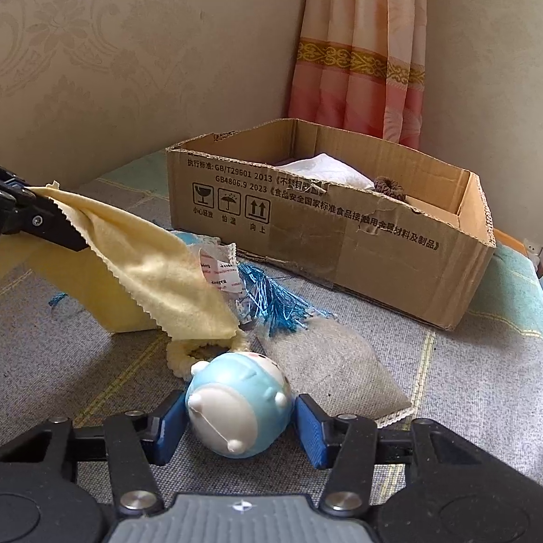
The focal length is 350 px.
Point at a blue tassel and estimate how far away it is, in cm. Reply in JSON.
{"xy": [273, 304], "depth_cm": 21.2}
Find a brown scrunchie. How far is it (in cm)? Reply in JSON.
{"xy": [387, 186], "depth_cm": 36.1}
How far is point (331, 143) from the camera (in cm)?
40.2
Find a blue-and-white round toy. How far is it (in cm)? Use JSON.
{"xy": [239, 399], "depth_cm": 12.6}
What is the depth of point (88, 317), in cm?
21.8
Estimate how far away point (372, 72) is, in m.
0.621
